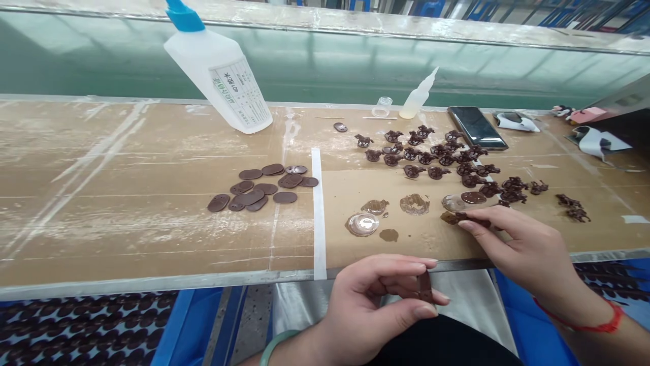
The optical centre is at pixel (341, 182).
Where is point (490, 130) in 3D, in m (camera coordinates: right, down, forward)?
(0.324, -0.151, 0.349)

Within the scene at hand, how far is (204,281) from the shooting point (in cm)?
18.6

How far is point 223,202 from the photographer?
23.2 cm

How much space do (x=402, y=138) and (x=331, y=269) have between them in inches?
12.94

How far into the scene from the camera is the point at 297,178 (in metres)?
0.257

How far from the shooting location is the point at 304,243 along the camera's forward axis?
21.2 centimetres

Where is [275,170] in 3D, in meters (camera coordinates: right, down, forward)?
(-0.109, -0.027, 0.264)

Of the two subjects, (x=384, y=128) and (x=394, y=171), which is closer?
(x=394, y=171)

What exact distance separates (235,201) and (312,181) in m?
0.116

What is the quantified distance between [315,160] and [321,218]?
5.25 inches

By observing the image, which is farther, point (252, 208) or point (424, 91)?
point (424, 91)

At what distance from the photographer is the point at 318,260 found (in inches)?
7.93

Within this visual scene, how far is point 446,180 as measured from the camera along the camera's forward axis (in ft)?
0.910

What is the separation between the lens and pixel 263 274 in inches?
7.55

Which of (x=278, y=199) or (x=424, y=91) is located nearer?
(x=278, y=199)

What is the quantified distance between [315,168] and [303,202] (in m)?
0.079

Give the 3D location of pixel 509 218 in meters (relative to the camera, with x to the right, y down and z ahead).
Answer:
(0.188, 0.053, 0.180)

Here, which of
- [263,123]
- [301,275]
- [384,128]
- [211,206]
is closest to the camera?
[301,275]

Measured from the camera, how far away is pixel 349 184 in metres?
0.260

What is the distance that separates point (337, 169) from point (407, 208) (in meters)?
0.139

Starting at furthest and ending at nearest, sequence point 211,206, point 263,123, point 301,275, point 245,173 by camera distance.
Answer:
point 263,123, point 245,173, point 211,206, point 301,275

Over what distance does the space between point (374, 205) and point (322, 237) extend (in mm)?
95

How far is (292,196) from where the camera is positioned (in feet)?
0.801
